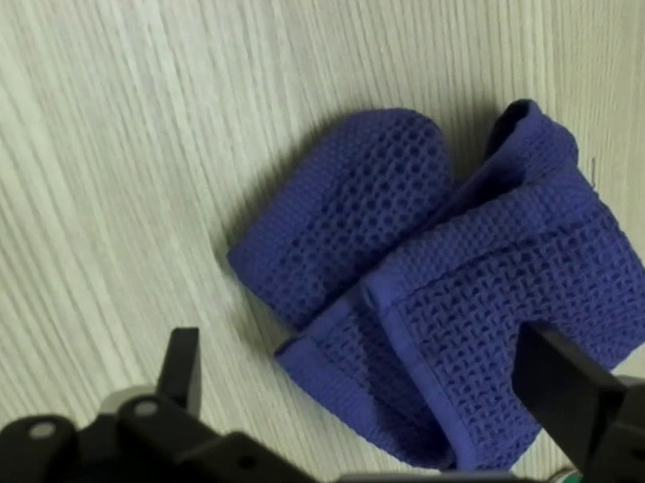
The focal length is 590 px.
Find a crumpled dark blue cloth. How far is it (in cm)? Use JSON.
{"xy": [451, 298], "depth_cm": 20.4}
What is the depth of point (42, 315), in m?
0.196
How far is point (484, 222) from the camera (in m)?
0.196
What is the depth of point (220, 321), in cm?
22.8
